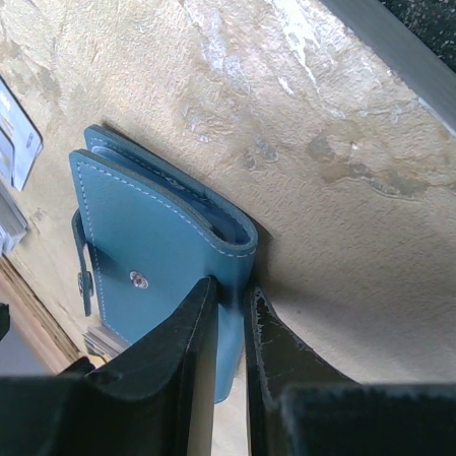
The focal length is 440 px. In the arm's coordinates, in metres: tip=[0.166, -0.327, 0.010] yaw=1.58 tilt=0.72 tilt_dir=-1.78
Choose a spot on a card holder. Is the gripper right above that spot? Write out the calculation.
Card holder: pixel (160, 230)
Going straight down, the gripper lands at: (244, 277)
Gap right in the image: about -0.024 m
Gap up in the image: about 0.017 m
Image right, in the arm's axes = (cos(yaw), sin(yaw)) = (cos(1.58), sin(1.58)) = (-0.009, 1.000)
Image up, in the arm's axes = (-sin(yaw), cos(yaw)) = (-1.000, -0.009)
Move = gap right * image right + gap up * image up = -0.024 * (-0.009, 1.000) + 0.017 * (-1.000, -0.009) = (-0.017, -0.024) m
Goal = tip + move = (0.166, -0.327) + (-0.017, -0.024) = (0.149, -0.351) m
Length of the move = sqrt((-0.017)^2 + (-0.024)^2) = 0.029 m
Lined up (within 0.02 m)? 0.029 >= 0.02, so no
